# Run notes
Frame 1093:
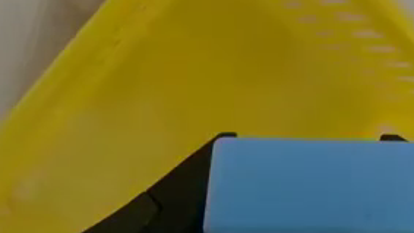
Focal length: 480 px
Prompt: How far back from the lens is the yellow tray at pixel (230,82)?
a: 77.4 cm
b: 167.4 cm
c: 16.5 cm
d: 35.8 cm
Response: c

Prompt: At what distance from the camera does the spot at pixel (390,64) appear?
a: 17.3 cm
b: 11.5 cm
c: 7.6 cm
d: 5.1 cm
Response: a

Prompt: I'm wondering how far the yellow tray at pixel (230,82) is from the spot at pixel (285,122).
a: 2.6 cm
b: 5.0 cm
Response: a

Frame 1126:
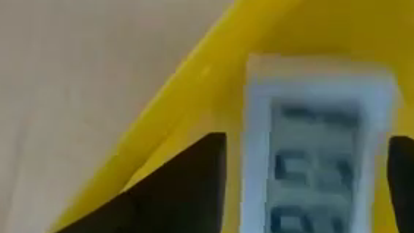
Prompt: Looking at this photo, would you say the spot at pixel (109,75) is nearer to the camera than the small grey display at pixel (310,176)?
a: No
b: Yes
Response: a

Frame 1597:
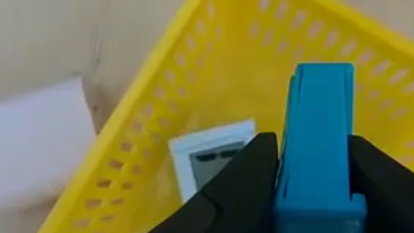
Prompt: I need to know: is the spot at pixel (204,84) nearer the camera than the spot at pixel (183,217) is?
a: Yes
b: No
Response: b

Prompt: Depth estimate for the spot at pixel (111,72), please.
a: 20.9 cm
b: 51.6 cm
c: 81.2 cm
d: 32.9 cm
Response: a

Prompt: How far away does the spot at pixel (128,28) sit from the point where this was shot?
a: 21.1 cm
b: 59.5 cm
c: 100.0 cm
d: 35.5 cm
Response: a

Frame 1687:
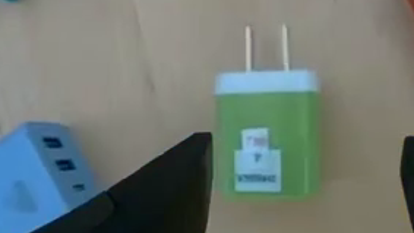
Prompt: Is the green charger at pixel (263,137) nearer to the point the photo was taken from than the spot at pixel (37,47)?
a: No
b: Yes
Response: b

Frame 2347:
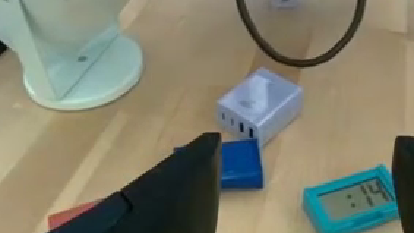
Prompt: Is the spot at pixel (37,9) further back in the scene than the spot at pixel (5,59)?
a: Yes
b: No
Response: b

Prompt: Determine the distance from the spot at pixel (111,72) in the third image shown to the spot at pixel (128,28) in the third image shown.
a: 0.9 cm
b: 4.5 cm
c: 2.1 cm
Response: c

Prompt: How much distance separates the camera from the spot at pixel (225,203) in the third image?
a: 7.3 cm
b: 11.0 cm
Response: a

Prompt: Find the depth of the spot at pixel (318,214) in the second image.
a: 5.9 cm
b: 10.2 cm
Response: b

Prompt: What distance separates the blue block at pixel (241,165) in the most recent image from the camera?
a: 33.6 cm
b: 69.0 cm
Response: a

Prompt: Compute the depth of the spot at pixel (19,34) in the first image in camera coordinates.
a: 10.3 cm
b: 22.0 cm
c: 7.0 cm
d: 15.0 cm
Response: d

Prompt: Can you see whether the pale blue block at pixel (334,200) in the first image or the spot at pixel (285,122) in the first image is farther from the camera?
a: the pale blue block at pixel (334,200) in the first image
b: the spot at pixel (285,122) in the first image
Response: b

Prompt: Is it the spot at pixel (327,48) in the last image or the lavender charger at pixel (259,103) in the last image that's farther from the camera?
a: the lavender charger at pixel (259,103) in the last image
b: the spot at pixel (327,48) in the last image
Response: b

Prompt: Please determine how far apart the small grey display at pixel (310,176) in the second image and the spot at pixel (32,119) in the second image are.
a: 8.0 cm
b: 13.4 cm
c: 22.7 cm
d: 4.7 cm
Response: a

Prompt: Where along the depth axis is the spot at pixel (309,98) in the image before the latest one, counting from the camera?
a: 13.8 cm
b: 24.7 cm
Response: a

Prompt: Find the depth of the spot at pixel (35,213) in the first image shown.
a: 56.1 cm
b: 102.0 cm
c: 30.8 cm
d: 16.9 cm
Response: d

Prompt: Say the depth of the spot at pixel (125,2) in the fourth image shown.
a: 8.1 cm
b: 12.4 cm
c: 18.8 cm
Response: c

